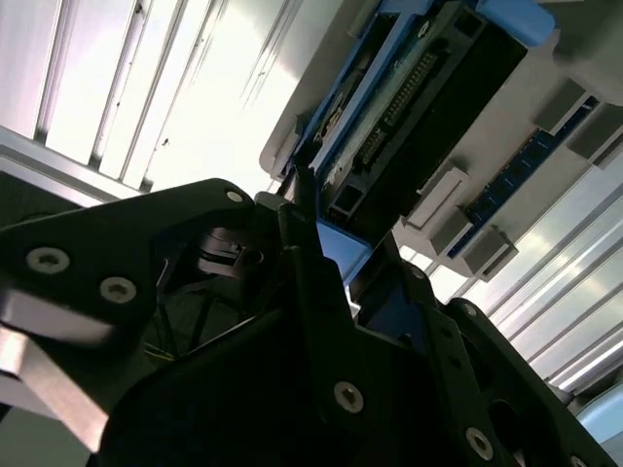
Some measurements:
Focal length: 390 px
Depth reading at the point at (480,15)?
0.092m.

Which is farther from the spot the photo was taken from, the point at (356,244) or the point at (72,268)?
The point at (356,244).

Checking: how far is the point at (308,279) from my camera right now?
0.086m.

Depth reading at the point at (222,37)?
0.245m.

